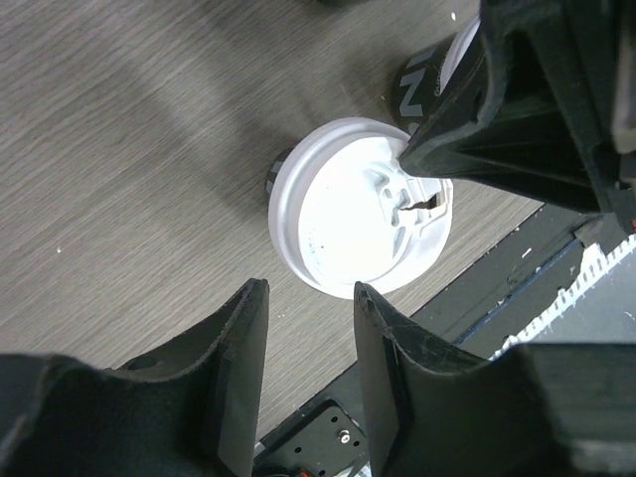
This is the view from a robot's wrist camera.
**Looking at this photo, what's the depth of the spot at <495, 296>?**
37.5 centimeters

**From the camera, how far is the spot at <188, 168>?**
25.2 centimeters

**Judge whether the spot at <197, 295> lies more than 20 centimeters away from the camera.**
Yep

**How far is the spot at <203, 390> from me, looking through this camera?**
6.2 centimeters

